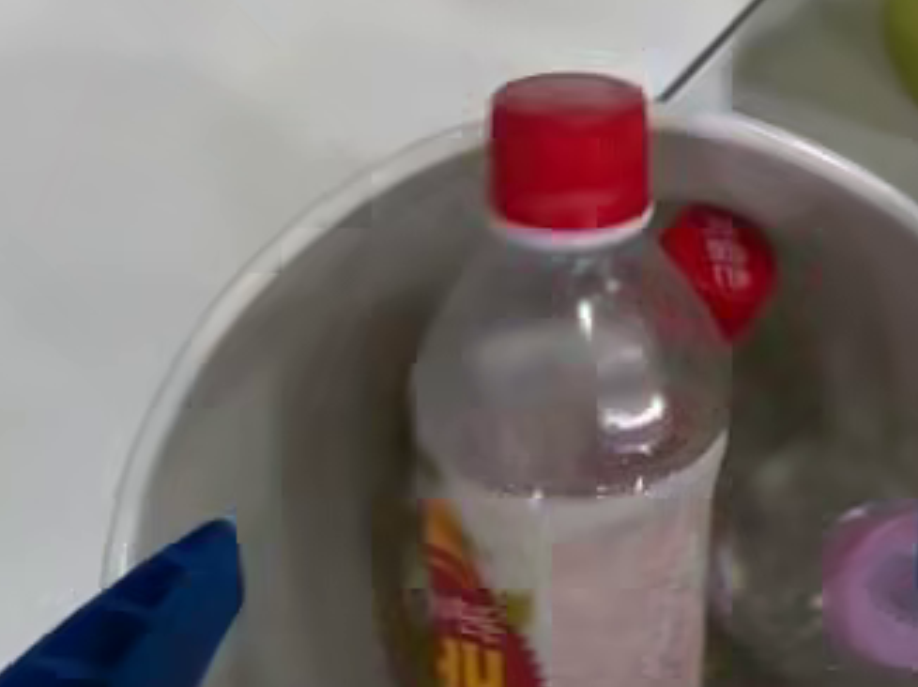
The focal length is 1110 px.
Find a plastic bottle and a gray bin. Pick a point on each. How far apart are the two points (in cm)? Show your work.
Plastic bottle: pixel (567, 508), depth ≈ 21.8 cm
Gray bin: pixel (260, 342), depth ≈ 24.7 cm
Difference across the image ≈ 7.5 cm
Depth difference = 24.7 − 21.8 = 2.9 cm
Straight-line distance = √(difference across the image² + depth difference²) = √(7.5² + 2.9²) = 8.0 cm
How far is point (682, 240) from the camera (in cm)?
27.4
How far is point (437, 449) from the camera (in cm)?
22.8
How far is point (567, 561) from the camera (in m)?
0.224
